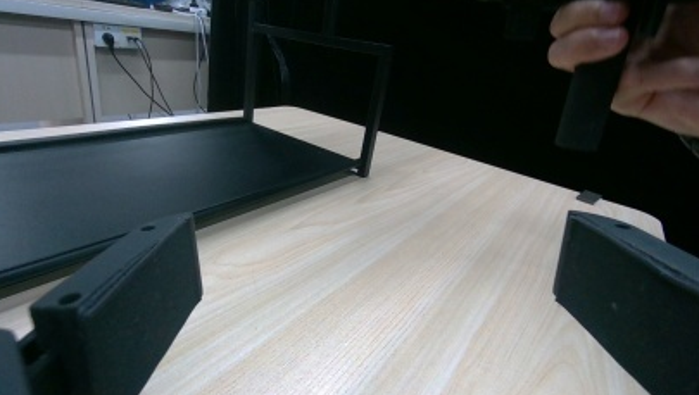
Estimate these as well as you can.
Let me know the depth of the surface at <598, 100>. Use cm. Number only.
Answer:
20.4
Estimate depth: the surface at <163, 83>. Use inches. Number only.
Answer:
63.5
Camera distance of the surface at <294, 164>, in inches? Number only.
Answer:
15.4
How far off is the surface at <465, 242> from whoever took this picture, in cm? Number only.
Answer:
31.5
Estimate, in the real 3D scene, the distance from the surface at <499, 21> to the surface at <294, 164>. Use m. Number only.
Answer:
0.854
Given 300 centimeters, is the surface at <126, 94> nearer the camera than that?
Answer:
Yes
